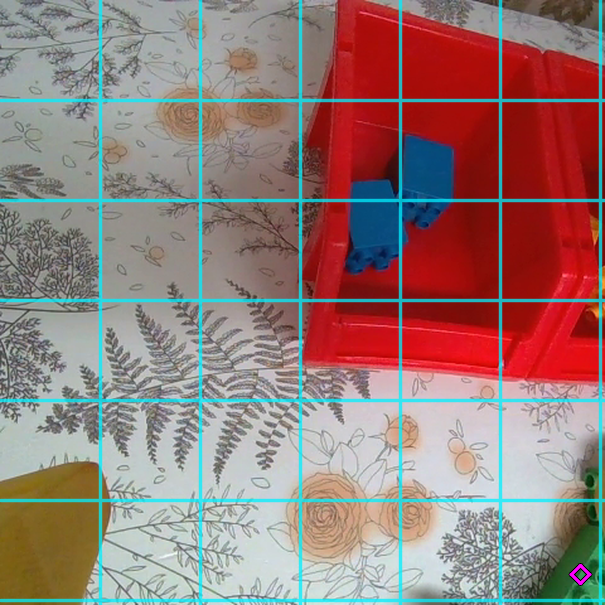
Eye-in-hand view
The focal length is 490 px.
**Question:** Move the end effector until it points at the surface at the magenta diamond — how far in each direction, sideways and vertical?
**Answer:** Move 0.117 m to the right and 0.155 m down.

